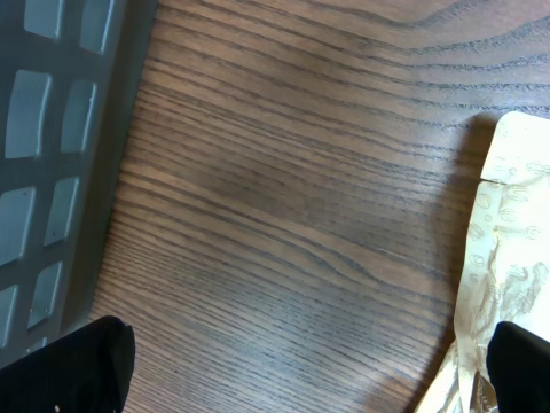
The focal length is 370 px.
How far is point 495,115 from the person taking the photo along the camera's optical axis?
149 mm

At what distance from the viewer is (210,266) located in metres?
0.193

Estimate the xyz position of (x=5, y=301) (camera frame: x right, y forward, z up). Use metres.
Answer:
(-0.090, 0.130, -0.031)

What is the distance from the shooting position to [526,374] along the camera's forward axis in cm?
7.5

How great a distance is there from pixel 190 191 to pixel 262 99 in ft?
0.189

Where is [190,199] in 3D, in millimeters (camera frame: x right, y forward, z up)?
(-42, 190, 4)

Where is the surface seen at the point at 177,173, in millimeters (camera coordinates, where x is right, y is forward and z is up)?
(-48, 189, 16)

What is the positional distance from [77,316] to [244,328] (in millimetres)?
88

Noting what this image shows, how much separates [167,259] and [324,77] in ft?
0.394

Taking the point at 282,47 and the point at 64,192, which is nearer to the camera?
the point at 64,192

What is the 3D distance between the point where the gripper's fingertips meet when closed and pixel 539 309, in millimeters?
85

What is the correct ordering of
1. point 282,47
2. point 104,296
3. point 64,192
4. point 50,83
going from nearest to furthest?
point 50,83 → point 64,192 → point 282,47 → point 104,296

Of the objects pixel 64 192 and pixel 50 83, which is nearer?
pixel 50 83

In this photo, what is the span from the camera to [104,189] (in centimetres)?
18.6

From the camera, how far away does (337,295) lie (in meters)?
0.179

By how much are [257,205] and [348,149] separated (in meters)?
0.051

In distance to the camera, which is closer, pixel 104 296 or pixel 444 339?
pixel 444 339

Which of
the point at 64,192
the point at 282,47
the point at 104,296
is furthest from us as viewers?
the point at 104,296

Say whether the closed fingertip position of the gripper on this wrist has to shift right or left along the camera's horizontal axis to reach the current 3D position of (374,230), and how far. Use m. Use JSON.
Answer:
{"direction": "right", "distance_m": 0.039}

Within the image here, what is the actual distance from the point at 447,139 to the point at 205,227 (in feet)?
0.398

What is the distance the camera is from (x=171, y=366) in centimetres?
21.0

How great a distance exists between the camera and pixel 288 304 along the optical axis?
187mm

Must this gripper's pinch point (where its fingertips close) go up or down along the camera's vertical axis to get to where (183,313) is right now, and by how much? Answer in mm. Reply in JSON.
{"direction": "down", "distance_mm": 23}

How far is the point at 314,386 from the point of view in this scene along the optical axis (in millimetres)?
191

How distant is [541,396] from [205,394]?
0.580ft

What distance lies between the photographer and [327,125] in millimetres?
167

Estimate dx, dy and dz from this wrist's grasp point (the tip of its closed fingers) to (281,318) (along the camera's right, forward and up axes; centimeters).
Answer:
(-0.3, 9.4, -2.3)
